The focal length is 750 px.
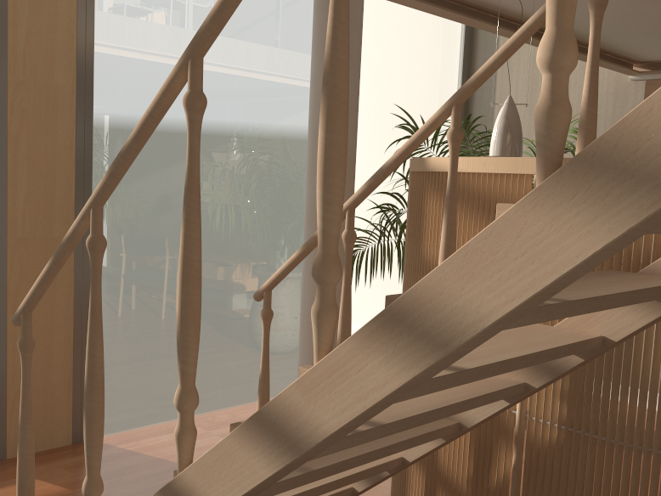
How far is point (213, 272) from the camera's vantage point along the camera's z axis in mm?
4815

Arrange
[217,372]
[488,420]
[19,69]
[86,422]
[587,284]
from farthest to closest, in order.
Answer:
[217,372] → [19,69] → [488,420] → [86,422] → [587,284]

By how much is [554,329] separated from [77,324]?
2.98 meters

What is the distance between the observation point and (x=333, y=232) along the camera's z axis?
1.31 m

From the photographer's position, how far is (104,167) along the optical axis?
4.22 metres

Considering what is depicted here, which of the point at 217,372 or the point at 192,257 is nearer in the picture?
the point at 192,257

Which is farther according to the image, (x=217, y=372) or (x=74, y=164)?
(x=217, y=372)

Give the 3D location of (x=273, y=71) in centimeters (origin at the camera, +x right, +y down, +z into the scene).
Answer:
(-38, -116, 499)

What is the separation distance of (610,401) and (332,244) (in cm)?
117

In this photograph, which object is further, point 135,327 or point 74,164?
point 135,327

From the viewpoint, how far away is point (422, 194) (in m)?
2.74

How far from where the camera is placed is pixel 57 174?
13.2ft

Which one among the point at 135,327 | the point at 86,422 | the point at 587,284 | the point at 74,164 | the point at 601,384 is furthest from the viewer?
the point at 135,327

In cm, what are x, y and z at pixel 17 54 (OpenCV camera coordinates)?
(-157, -97, 382)

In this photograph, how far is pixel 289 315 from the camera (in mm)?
5311

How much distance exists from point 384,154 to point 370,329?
15.5ft

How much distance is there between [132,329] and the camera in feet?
14.6

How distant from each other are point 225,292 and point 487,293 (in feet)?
13.0

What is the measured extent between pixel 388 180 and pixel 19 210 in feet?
9.49

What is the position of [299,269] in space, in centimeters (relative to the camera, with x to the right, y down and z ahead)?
(-22, 15, 534)

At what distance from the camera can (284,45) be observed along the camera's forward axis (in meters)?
5.04

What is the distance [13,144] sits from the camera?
12.6 ft

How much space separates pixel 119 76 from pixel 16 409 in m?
1.89
